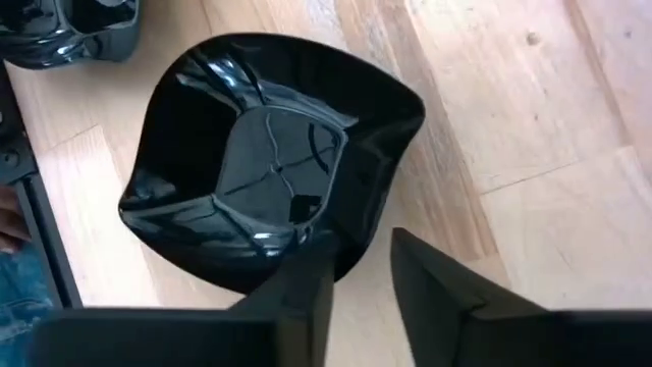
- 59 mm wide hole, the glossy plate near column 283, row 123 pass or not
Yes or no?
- No.
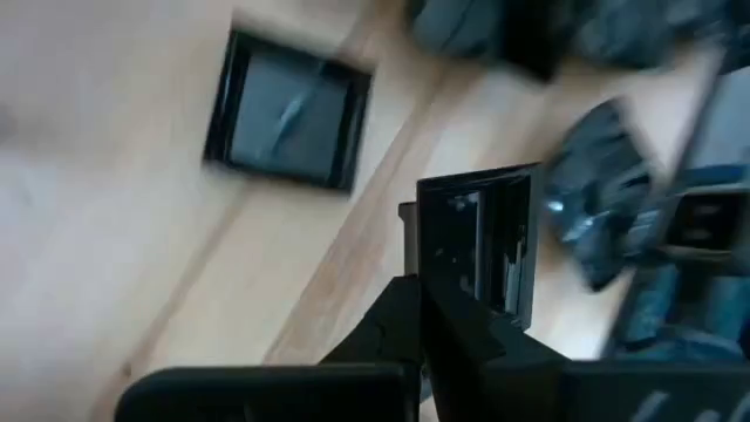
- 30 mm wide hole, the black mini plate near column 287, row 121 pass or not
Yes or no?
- No.
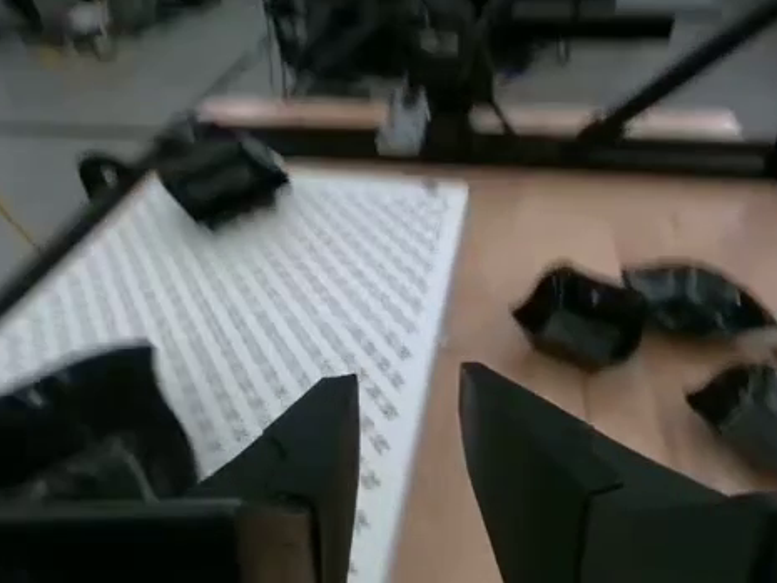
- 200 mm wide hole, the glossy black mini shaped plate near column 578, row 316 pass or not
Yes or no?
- Yes.
